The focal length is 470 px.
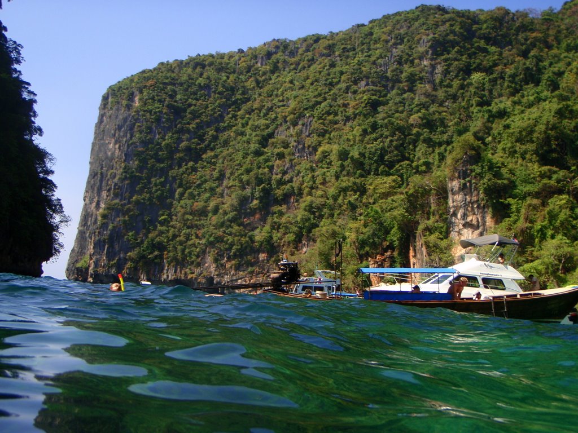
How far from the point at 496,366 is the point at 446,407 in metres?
2.29

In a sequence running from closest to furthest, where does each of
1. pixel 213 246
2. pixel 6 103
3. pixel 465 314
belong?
pixel 465 314 → pixel 6 103 → pixel 213 246

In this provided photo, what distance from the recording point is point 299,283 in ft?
53.2

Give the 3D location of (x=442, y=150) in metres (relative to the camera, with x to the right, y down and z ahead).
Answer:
(12.80, -5.47, 39.38)

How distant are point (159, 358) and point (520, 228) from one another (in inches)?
1015

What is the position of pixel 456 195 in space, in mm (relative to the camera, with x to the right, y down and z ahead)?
(11006, -1392, 31109)

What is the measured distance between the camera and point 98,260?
7812 cm

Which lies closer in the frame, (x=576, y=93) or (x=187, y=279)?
(x=576, y=93)

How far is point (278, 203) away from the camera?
63281mm

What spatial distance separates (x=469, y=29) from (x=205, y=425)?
73.8 meters

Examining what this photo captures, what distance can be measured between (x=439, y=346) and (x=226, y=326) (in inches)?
107

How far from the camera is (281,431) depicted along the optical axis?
2.01 metres

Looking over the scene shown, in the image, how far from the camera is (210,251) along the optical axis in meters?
64.9

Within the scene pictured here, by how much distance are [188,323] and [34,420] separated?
384 cm

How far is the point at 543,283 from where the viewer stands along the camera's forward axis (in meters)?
21.7

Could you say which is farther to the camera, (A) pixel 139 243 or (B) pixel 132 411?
(A) pixel 139 243

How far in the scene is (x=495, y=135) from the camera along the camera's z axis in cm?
3522

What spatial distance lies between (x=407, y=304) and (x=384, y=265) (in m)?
23.9

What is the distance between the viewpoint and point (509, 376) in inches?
165

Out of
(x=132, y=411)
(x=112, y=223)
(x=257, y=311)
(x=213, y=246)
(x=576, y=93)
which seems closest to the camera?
(x=132, y=411)

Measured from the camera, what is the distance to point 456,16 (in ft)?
224

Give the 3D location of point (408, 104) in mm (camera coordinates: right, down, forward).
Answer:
(14401, -13584, 57062)
